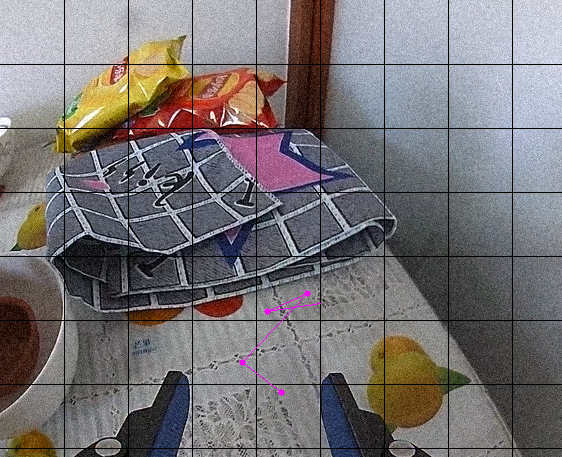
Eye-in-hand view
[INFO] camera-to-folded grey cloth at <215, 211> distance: 27 centimetres.
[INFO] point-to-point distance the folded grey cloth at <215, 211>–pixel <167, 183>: 6 centimetres.
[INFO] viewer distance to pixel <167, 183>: 29 centimetres.
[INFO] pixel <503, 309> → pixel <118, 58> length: 59 centimetres.
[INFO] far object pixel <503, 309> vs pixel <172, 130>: Pixel <172, 130>.
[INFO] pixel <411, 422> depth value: 18 centimetres.
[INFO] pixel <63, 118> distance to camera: 36 centimetres.
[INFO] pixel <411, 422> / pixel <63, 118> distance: 46 centimetres.
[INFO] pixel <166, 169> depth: 29 centimetres.
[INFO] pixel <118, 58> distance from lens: 44 centimetres.
